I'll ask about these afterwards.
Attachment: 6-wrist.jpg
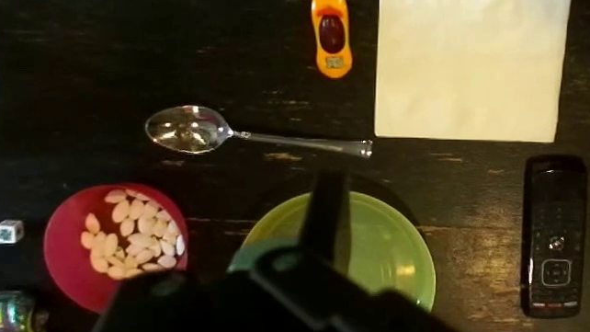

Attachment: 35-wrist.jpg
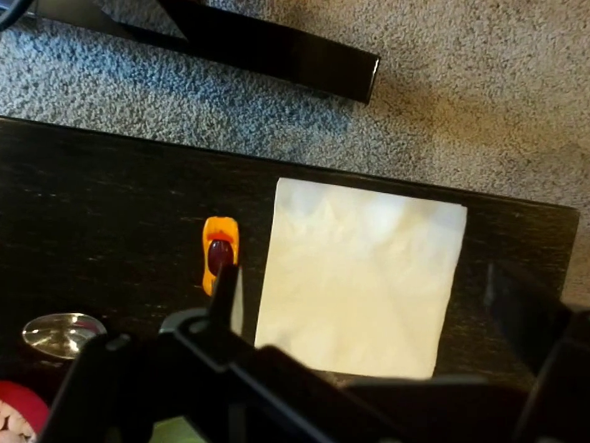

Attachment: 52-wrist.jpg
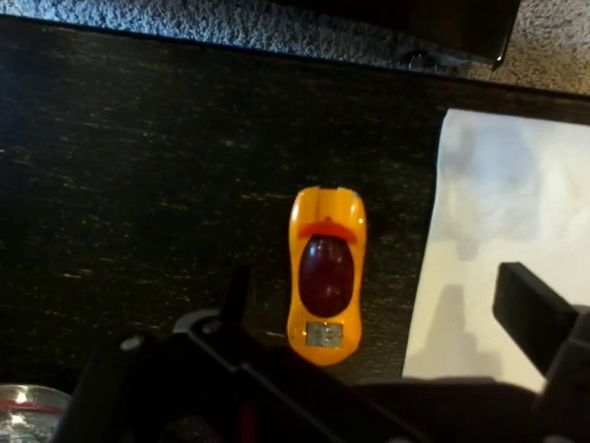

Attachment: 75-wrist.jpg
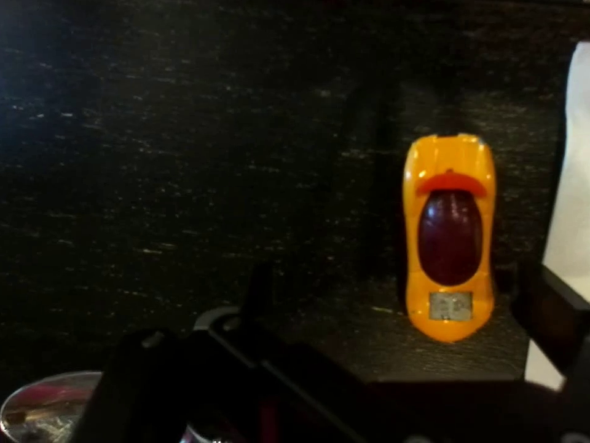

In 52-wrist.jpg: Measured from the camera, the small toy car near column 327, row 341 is eighteen centimetres away.
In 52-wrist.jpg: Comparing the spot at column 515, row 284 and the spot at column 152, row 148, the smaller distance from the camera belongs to the spot at column 515, row 284.
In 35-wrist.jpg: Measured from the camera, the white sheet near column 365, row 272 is forty-one centimetres away.
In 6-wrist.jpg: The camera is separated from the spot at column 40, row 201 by sixty-seven centimetres.
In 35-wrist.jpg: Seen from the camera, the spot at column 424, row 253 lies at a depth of forty-one centimetres.
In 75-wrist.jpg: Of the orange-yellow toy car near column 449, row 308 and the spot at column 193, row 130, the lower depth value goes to the orange-yellow toy car near column 449, row 308.
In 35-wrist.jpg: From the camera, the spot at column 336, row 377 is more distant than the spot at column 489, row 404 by thirty-three centimetres.
